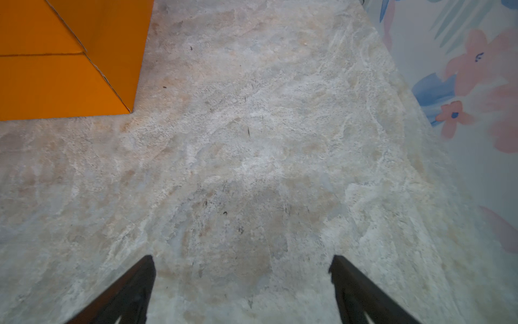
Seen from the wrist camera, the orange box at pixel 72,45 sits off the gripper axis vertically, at 101 mm up.
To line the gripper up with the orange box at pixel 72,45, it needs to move 141 mm left.
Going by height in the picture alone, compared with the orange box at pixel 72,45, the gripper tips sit lower.
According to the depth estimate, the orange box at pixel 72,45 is 145 mm from the camera.
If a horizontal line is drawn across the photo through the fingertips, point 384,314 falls below it.
